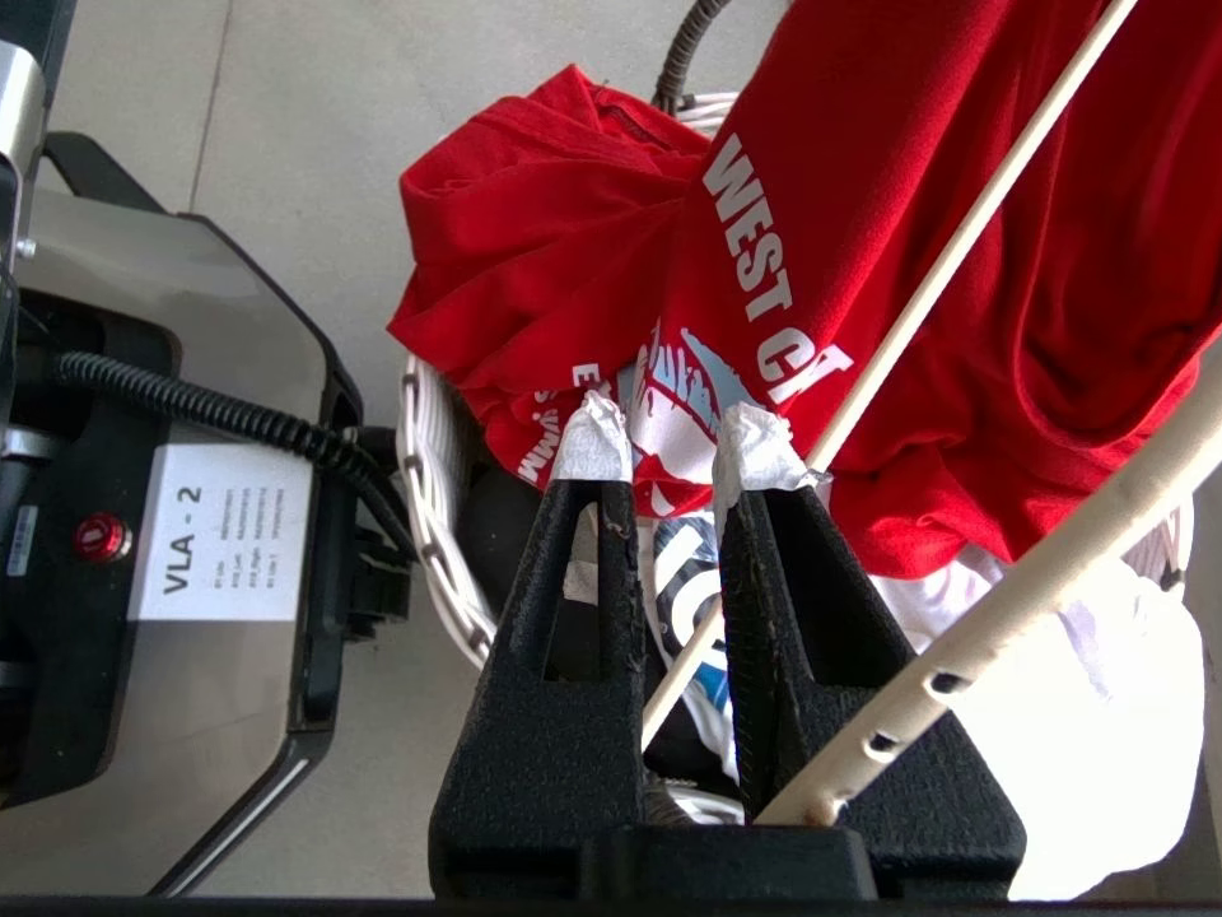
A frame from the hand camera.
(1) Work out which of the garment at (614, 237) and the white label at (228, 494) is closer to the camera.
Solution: the garment
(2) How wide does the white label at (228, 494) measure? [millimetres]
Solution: 97mm
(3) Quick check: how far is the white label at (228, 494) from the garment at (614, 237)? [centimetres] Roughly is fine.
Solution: 28cm
